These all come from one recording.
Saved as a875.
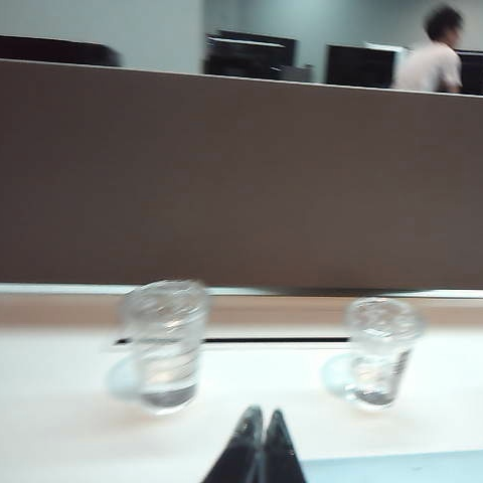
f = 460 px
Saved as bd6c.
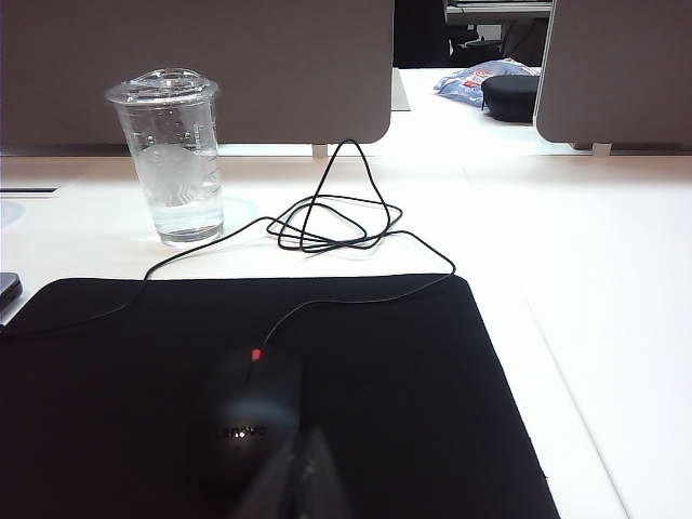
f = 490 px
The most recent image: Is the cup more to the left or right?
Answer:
left
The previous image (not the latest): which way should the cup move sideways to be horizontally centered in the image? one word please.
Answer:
right
